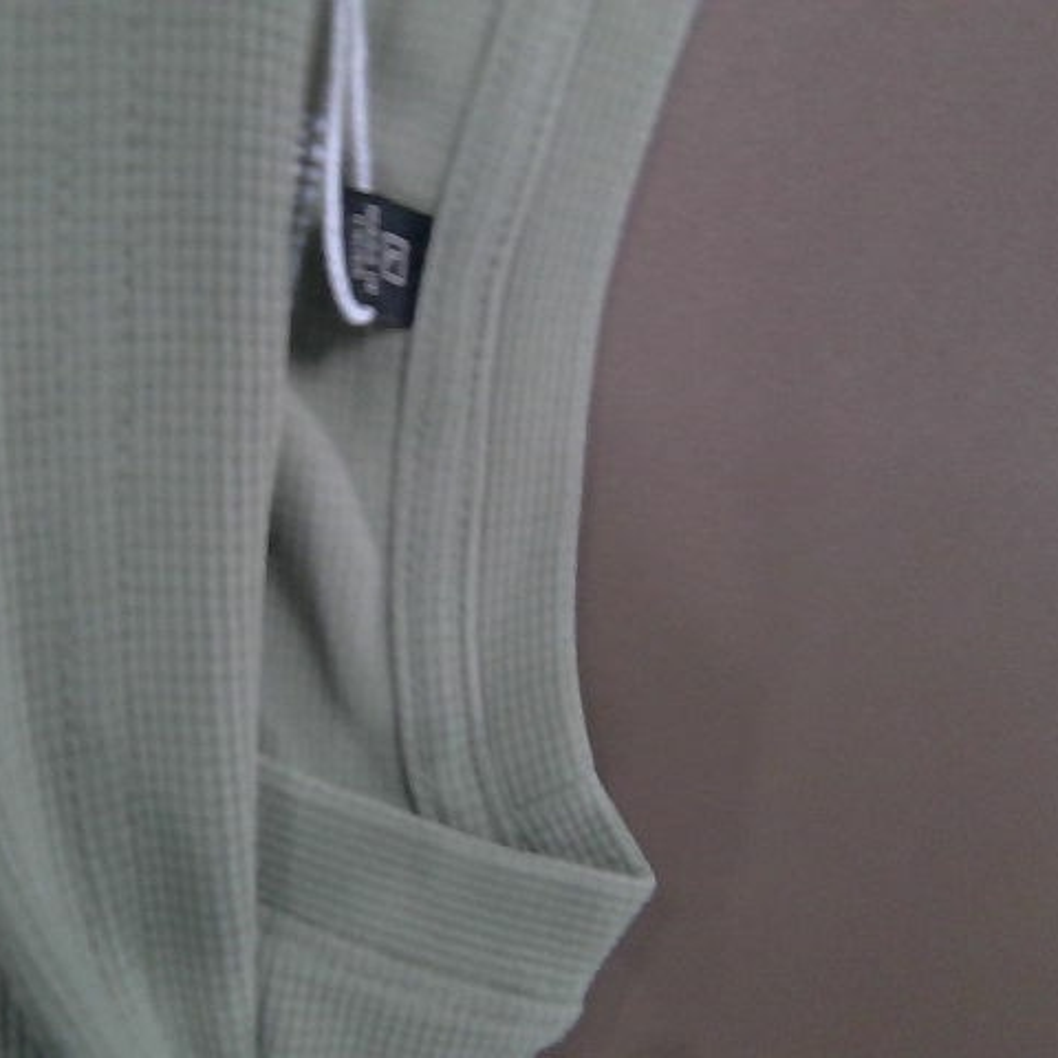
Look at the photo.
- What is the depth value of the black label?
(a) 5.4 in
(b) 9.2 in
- (a)
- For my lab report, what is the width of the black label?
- 0.4 in
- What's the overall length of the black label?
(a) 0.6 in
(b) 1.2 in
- (a)
